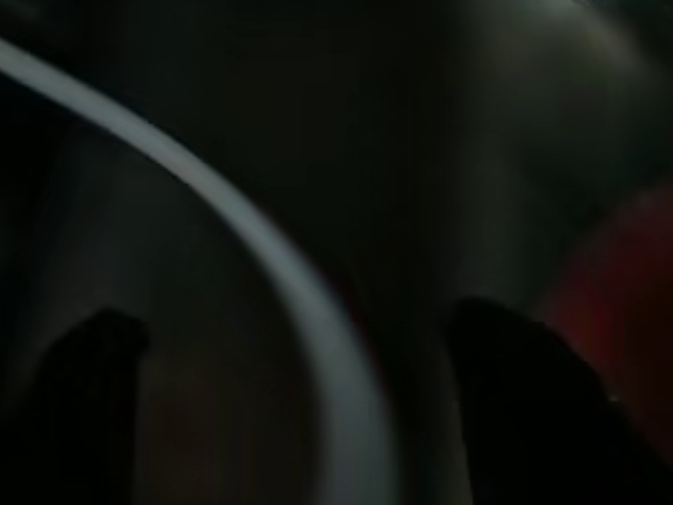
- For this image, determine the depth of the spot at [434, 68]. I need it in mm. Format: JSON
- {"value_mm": 486}
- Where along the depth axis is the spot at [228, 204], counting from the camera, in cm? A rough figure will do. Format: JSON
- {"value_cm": 37}
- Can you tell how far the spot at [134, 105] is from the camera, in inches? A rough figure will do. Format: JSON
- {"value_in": 15}
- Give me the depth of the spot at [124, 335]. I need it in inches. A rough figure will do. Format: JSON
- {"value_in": 4}
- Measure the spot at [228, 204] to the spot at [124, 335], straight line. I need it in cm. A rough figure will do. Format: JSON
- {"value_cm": 28}
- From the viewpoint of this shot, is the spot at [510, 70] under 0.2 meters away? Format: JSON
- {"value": false}
